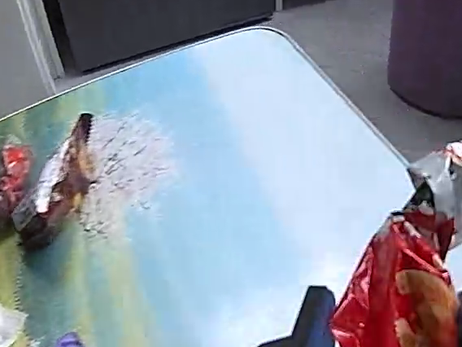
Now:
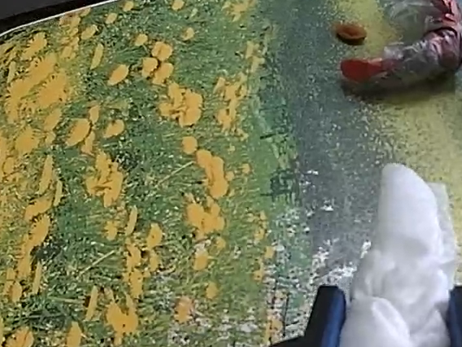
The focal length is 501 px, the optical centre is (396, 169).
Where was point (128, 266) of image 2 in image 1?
out of view
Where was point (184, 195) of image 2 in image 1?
out of view
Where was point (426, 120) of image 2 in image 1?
out of view
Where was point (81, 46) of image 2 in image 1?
out of view
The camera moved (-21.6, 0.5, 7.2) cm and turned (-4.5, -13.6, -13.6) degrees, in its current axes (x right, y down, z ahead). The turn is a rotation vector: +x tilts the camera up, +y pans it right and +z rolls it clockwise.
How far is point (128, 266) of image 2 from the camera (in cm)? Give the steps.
In image 1: out of view, so can't triangulate
Estimated depth: about 17.6 cm
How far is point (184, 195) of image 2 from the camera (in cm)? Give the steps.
In image 1: out of view, so can't triangulate
Estimated depth: about 19.9 cm
